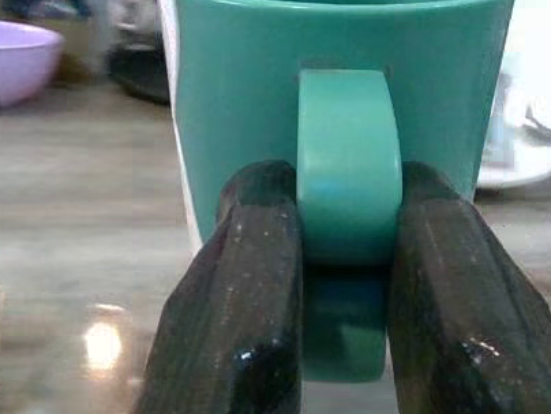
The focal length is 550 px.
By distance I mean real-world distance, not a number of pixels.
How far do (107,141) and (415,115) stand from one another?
0.404 m

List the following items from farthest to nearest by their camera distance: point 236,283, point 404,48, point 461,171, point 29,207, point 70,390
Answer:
point 29,207, point 70,390, point 461,171, point 404,48, point 236,283

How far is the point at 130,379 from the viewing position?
0.687 feet

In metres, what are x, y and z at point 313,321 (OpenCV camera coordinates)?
(0.006, 0.018, 0.086)

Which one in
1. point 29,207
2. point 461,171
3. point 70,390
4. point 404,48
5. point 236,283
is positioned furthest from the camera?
point 29,207

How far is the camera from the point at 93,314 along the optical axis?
248 mm

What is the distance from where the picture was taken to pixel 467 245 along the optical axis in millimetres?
68

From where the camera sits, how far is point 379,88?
8.7 cm

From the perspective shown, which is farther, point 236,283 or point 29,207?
point 29,207

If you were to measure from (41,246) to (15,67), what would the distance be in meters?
0.248

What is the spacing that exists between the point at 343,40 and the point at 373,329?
0.047m

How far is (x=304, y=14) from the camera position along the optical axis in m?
0.089

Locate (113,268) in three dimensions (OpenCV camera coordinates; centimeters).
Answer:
(-8.2, 3.1, 28.8)

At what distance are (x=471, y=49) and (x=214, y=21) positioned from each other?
0.047 m

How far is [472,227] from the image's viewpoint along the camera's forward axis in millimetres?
71

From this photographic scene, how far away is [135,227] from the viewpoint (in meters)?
0.332

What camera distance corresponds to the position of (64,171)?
40.2cm

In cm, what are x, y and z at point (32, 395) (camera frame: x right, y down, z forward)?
(-8.4, 6.5, 20.0)

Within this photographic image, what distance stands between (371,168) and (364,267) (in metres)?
0.015

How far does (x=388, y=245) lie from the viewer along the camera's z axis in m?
0.077

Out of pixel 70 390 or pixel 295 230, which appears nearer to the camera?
pixel 295 230

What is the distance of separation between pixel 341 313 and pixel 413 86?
4.2 centimetres

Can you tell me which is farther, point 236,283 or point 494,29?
point 494,29
